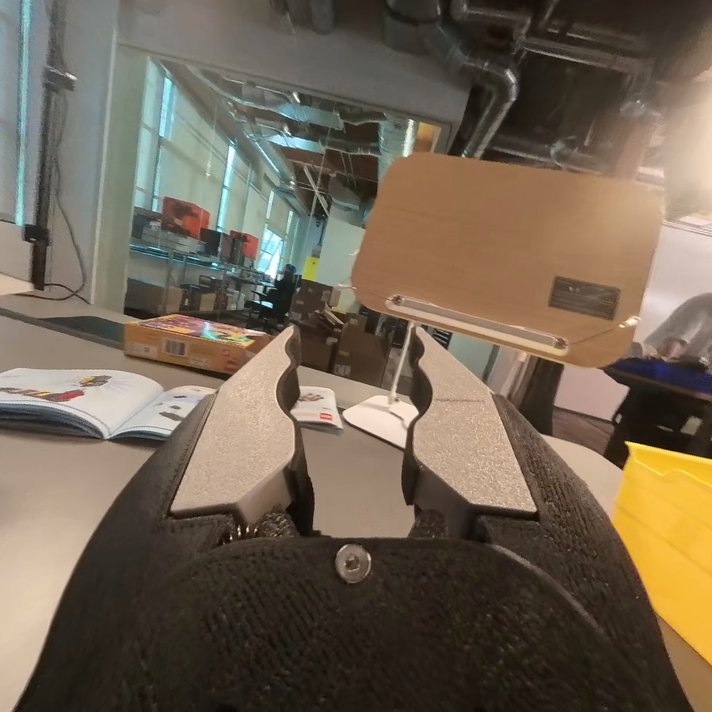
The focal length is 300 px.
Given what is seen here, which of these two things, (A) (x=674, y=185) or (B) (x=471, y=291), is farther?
(A) (x=674, y=185)

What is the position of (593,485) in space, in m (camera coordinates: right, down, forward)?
(0.324, 0.176, 0.407)

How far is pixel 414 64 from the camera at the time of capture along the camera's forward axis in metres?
2.34

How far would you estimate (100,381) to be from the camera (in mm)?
287

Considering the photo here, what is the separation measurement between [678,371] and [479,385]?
7.749 feet

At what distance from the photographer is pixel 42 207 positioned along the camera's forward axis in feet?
2.06

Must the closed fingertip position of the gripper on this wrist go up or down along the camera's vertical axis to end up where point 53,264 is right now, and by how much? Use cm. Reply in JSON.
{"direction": "up", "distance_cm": 81.8}

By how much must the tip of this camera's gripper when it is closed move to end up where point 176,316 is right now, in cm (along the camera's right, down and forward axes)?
(-30.5, -5.4, 35.4)

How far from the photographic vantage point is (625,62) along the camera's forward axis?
6.652 ft

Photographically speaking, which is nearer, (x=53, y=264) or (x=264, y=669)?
(x=264, y=669)

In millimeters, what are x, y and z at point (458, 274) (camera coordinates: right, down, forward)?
(134, -106, 388)

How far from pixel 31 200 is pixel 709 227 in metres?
7.09

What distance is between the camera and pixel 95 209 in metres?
2.61

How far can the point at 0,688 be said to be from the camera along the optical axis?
0.10 metres

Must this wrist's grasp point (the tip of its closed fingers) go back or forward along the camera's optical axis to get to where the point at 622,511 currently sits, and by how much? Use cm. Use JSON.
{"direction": "forward", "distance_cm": 8.6}

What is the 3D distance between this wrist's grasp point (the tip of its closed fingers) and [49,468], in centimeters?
22.3

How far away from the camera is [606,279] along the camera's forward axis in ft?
1.17

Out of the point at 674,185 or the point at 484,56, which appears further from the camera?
the point at 484,56

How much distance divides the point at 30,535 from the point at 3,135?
372.0cm

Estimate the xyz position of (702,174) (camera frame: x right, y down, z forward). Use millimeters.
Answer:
(625, -329, 540)

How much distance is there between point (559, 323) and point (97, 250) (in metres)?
3.59

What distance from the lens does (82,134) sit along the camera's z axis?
8.214 ft

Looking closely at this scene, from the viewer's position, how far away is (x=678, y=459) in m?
0.25

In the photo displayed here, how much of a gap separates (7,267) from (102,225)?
0.78 metres

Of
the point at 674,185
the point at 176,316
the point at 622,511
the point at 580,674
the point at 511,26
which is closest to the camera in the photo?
the point at 580,674

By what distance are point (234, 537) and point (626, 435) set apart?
2.82m

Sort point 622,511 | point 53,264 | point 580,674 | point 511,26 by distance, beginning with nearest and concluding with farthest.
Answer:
point 580,674 < point 622,511 < point 511,26 < point 53,264
